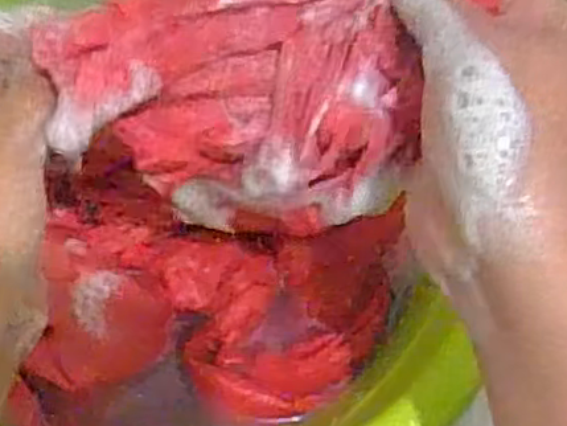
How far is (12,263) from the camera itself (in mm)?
279

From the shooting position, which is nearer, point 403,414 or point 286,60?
point 286,60

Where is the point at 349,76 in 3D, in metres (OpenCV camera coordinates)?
(0.022, -0.046, 0.306)

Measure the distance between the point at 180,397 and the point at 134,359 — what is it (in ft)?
0.09

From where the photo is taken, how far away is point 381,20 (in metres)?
0.31

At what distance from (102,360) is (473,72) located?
0.704 ft

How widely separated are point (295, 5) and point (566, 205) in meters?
0.11

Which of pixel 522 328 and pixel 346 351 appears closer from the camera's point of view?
pixel 522 328

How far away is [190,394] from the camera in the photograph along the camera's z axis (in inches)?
16.28

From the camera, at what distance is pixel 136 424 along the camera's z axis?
15.90 inches

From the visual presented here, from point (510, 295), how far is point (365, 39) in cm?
10.1

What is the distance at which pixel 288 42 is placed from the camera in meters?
0.31

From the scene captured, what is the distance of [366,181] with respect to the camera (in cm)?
33.0

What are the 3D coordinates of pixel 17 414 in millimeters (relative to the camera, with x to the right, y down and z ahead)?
(-120, 91, 395)

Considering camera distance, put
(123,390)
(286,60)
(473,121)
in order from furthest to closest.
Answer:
(123,390) > (286,60) > (473,121)

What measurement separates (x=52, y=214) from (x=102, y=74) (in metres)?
0.14

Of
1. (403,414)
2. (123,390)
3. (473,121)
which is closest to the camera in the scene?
(473,121)

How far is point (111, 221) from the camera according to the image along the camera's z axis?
0.42 meters

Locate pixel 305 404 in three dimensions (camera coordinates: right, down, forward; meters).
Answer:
(0.010, 0.089, 0.419)

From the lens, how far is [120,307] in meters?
0.41

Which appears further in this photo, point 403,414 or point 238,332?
point 238,332

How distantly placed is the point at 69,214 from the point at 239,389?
0.11 meters

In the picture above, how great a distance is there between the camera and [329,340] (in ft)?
1.40
